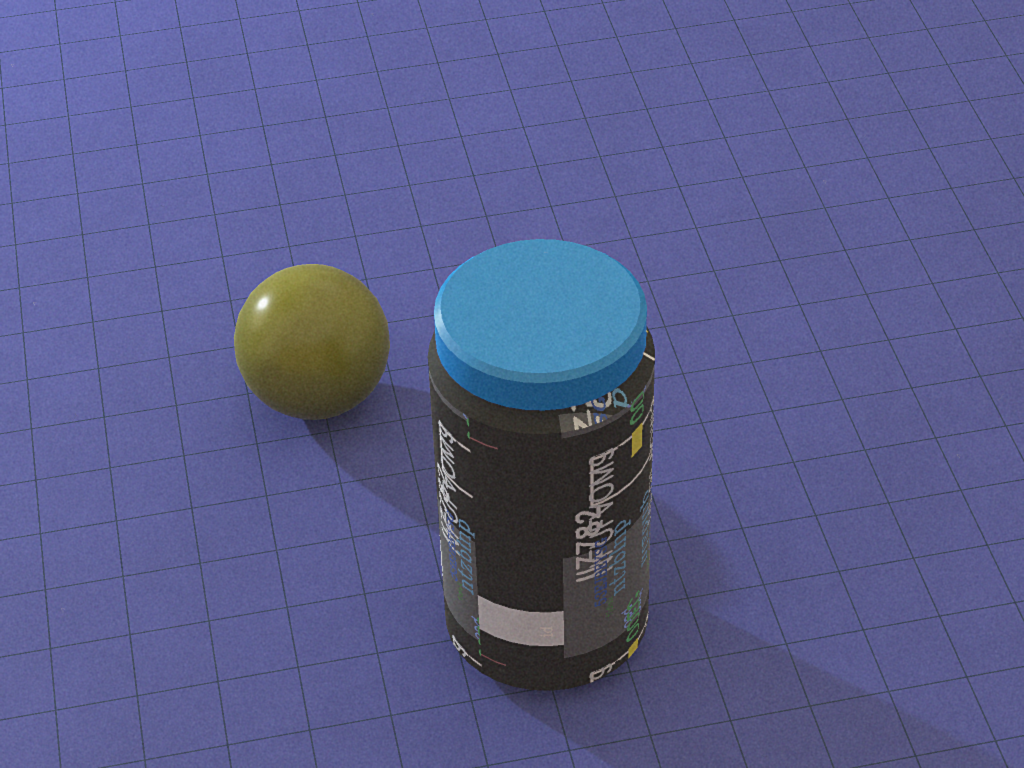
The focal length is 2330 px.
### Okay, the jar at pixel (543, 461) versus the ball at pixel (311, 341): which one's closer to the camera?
the jar

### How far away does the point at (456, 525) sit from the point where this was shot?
72.5 cm

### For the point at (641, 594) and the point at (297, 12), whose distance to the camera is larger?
the point at (297, 12)

